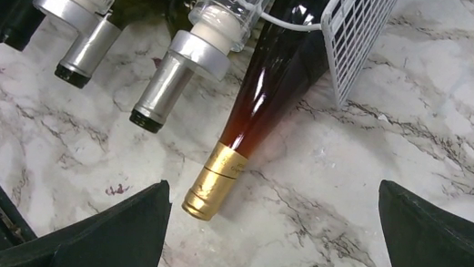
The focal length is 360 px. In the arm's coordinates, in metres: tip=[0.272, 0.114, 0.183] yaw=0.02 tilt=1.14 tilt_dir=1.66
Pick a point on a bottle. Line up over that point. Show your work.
Bottle: at (288, 59)
Spot straight below the gripper: (311, 217)
Error right in the picture ~ -0.009 m
Error up in the picture ~ 0.119 m
Picture right, in the arm's axes = (cos(yaw), sin(yaw)) = (cos(0.02), sin(0.02)) = (1.000, 0.020)
Picture up, in the arm's axes = (-sin(yaw), cos(yaw)) = (-0.020, 1.000)
Move = error right * picture right + error up * picture up = -0.009 * (1.000, 0.020) + 0.119 * (-0.020, 1.000) = (-0.011, 0.119) m
New position = tip + move = (0.272, 0.114) + (-0.011, 0.119) = (0.261, 0.233) m
Distance to move = sqrt((-0.011)**2 + 0.119**2) = 0.120 m
Lined up before moving (within 0.02 m)? 0.120 >= 0.02, so no
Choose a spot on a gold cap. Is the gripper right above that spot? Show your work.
Gold cap: at (207, 193)
Spot straight below the gripper: (311, 217)
Error right in the picture ~ -0.079 m
Error up in the picture ~ 0.019 m
Picture right, in the arm's axes = (cos(yaw), sin(yaw)) = (cos(0.02), sin(0.02)) = (1.000, 0.020)
Picture up, in the arm's axes = (-sin(yaw), cos(yaw)) = (-0.020, 1.000)
Move = error right * picture right + error up * picture up = -0.079 * (1.000, 0.020) + 0.019 * (-0.020, 1.000) = (-0.079, 0.017) m
New position = tip + move = (0.272, 0.114) + (-0.079, 0.017) = (0.193, 0.131) m
Distance to move = sqrt((-0.079)**2 + 0.017**2) = 0.081 m
Lined up (within 0.02 m)? 0.081 >= 0.02, so no
